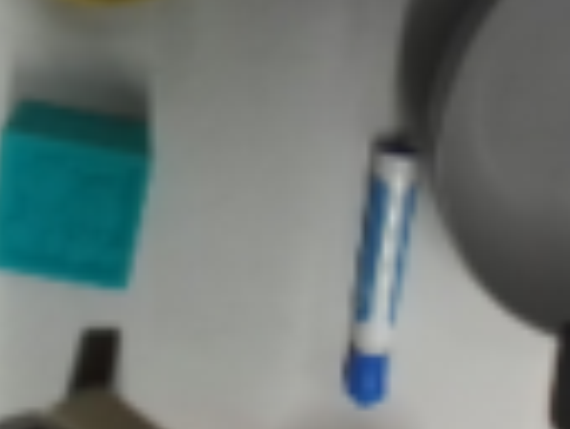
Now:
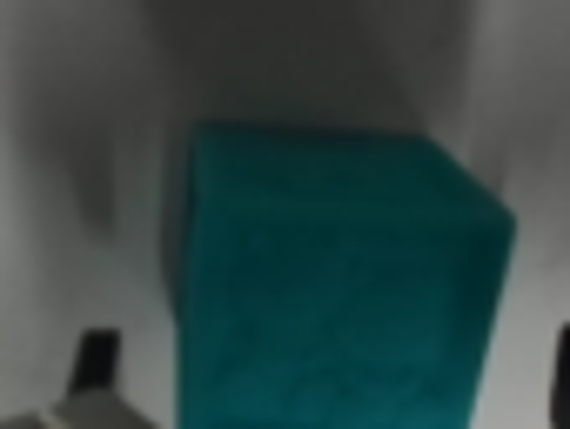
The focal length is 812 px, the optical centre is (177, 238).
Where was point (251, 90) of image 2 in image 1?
[54, 84]
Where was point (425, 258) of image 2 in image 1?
[110, 172]
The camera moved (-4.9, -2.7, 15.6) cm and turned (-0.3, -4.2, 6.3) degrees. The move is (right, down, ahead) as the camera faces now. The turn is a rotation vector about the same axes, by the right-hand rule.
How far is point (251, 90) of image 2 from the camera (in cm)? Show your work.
Match in image 1: (54, 84)
Lens distortion: small
With the camera's turn undone = (54, 84) rotated by (0.3, 4.2, -6.3) degrees = (98, 92)
Disparity in x = 98 - 251 = -153 px
Pixels from centre = 98 - 177 = -79 px
Depth = (focal length * move right - pixels from centre * move ahead) / disparity = (812 * (-4.9) - (-79) * 15.6) / (-153) = (-3978.8 - (-1232.4)) / (-153) = -2746.4 / (-153) = 18.0 cm
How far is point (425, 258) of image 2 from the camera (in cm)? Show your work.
Match in image 1: (110, 172)
Lens distortion: small
With the camera's turn undone = (110, 172) rotated by (0.3, 4.2, -6.3) degrees = (162, 172)
Disparity in x = 162 - 425 = -263 px
Pixels from centre = 162 - 177 = -15 px
Depth = (focal length * move right - pixels from centre * move ahead) / disparity = (812 * (-4.9) - (-15) * 15.6) / (-263) = (-3978.8 - (-234)) / (-263) = -3744.8 / (-263) = 14.2 cm
